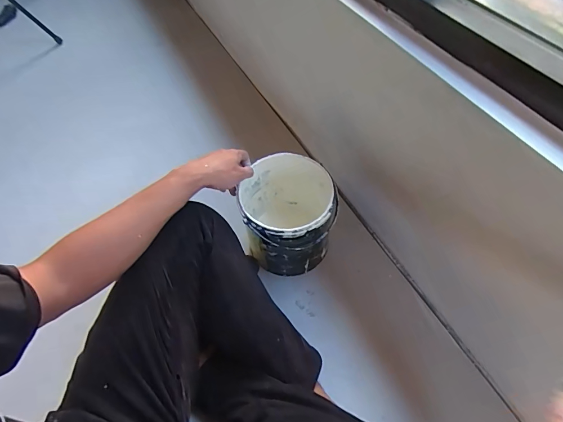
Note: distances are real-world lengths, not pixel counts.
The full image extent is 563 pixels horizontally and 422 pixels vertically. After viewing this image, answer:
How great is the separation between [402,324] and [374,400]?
160mm

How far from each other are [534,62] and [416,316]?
1.650 feet

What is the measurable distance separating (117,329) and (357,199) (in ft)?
2.128

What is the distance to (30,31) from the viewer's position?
4.284ft

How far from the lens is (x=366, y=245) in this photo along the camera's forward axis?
0.766 meters

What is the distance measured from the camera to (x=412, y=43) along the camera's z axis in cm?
45.9

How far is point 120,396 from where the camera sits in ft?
1.583

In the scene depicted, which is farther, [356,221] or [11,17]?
[11,17]

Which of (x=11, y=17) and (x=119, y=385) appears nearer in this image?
(x=119, y=385)

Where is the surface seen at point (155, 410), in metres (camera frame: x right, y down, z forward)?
(-0.168, 0.267, 0.475)

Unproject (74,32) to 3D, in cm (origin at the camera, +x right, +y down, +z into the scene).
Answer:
(-77.9, -67.1, 134.8)

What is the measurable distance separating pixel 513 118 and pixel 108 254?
529 millimetres

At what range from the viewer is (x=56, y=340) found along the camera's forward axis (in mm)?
736

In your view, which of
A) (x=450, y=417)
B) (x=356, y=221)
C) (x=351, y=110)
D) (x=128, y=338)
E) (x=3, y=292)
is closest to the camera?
(x=3, y=292)

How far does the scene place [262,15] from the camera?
131.7cm

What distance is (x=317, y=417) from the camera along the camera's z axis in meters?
0.486

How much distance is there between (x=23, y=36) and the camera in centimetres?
129.1

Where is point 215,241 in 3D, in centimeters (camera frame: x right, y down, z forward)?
(-10.4, 4.8, 56.0)

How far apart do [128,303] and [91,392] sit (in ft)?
0.408

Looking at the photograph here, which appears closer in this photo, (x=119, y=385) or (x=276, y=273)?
(x=119, y=385)

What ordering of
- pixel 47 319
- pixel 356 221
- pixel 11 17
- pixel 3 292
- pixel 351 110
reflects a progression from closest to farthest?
pixel 3 292 → pixel 47 319 → pixel 356 221 → pixel 351 110 → pixel 11 17

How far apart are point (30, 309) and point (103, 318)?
0.489 ft

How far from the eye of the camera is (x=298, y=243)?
2.112 feet
